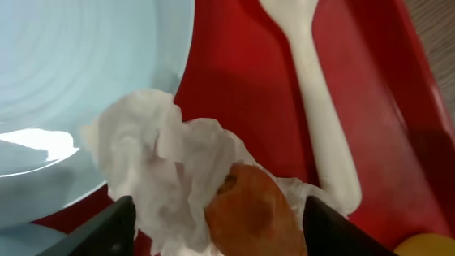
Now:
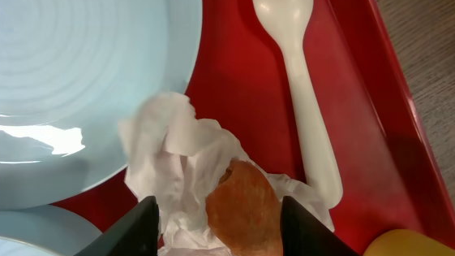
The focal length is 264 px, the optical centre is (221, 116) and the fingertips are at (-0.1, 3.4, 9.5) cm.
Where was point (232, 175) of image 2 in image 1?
[238, 182]
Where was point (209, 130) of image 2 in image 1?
[208, 132]
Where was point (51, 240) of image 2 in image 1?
out of view
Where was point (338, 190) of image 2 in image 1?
[357, 194]
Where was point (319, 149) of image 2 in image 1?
[333, 149]
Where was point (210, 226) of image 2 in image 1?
[213, 241]
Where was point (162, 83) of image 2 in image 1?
[151, 81]
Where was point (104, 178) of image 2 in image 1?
[91, 190]
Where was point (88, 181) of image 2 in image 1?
[73, 195]
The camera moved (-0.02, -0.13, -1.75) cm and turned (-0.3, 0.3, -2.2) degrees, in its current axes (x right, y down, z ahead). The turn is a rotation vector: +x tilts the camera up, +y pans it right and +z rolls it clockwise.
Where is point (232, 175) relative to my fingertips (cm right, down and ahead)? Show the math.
Same point in image 1: (238, 182)
Lens distortion: small
Without the rotation = (238, 182) rotated by (0.3, -0.3, 2.2) degrees = (234, 181)
Disparity in y = 181 - 175 = 6 px, too small to triangulate
Depth by eye ≈ 12.3 cm
Right of the camera = (x - centre x) × depth / focal length = (232 - 221) × 12.3 / 264 = 0.5 cm
Down from the camera = (y - centre y) × depth / focal length = (175 - 116) × 12.3 / 264 = 2.7 cm
Offset = (right, down, depth) - fingertips = (0.5, 2.7, 12.3) - (-0.1, 3.4, 9.5) = (0.6, -0.7, 2.8) cm
Would the fingertips close on that exact spot? no
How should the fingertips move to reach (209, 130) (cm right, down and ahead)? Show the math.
Same point in image 1: (208, 132)
Lens distortion: small
Without the rotation = (208, 132) rotated by (0.3, -0.3, 2.2) degrees = (206, 130)
Disparity in x = 206 - 209 = -3 px, too small to triangulate
Depth by eye ≈ 12.0 cm
Right of the camera = (x - centre x) × depth / focal length = (209 - 221) × 12.0 / 264 = -0.5 cm
Down from the camera = (y - centre y) × depth / focal length = (130 - 116) × 12.0 / 264 = 0.6 cm
Offset = (right, down, depth) - fingertips = (-0.5, 0.6, 12.0) - (-0.1, 3.4, 9.5) = (-0.4, -2.8, 2.5) cm
Would the fingertips close on that exact spot? no
